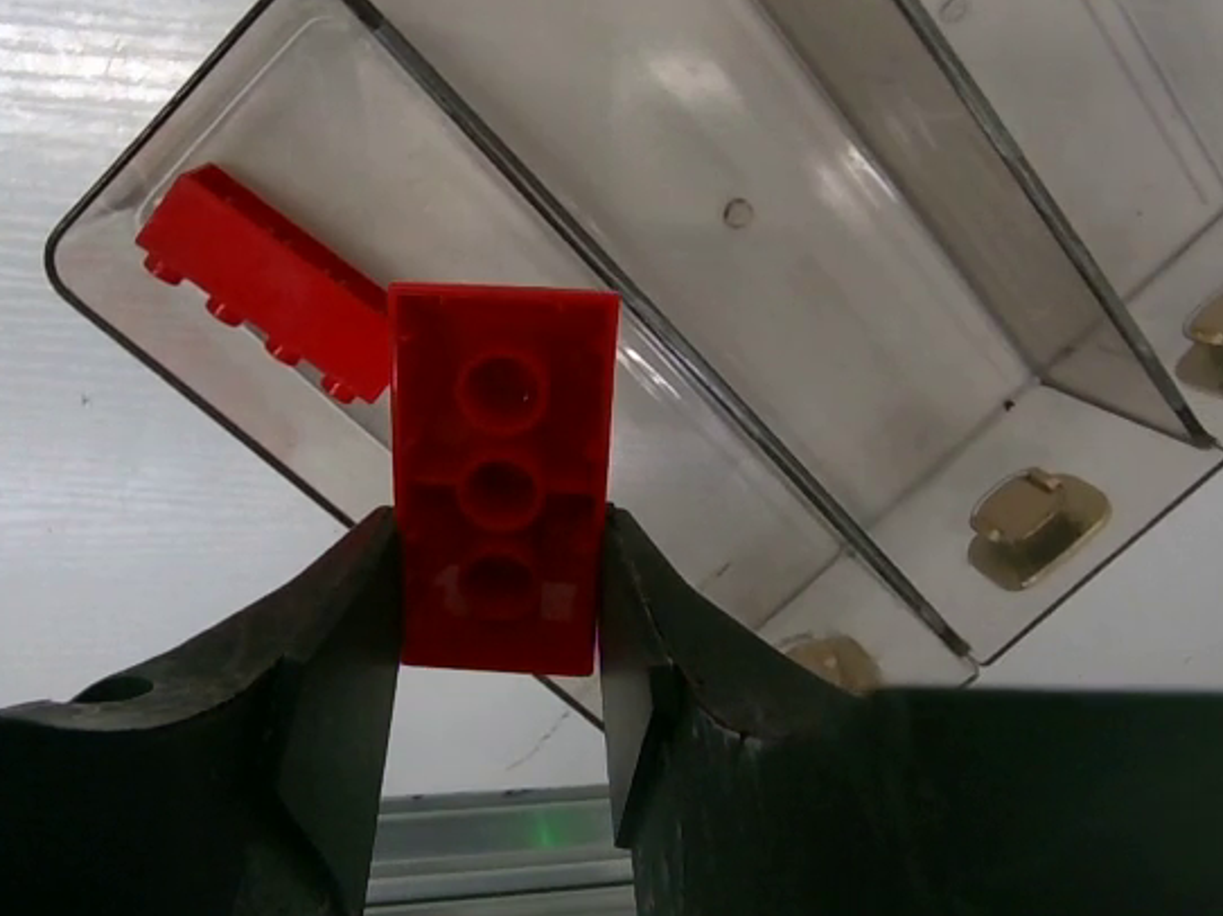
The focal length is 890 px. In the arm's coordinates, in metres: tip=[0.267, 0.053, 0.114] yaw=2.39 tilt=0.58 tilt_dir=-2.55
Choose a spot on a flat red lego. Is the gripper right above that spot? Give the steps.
Flat red lego: pixel (499, 472)
Going straight down, the gripper lands at: (499, 529)
Error right in the image ≈ -0.001 m
Error up in the image ≈ 0.014 m
Image right, in the arm's axes = (cos(yaw), sin(yaw)) = (cos(2.39), sin(2.39)) = (-0.731, 0.683)
Image up, in the arm's axes = (-sin(yaw), cos(yaw)) = (-0.683, -0.731)
Move = error right × image right + error up × image up = -0.001 × (-0.731, 0.683) + 0.014 × (-0.683, -0.731) = (-0.009, -0.011) m
Target = tip + move = (0.267, 0.053) + (-0.009, -0.011) = (0.258, 0.042) m
Distance to move = √((-0.009)² + (-0.011)²) = 0.014 m
Lined up (within 0.02 m)? 0.014 < 0.02, so yes
